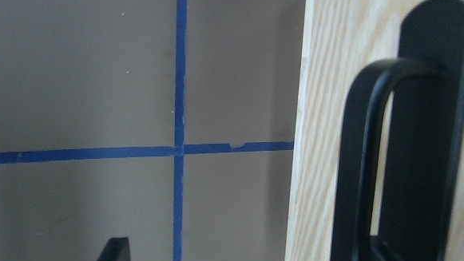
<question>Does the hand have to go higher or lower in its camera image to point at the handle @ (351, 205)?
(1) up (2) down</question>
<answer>(1) up</answer>
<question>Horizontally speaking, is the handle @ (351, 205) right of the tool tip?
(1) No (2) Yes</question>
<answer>(2) Yes</answer>
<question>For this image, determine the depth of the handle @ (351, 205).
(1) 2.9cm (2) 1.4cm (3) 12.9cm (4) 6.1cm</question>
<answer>(3) 12.9cm</answer>
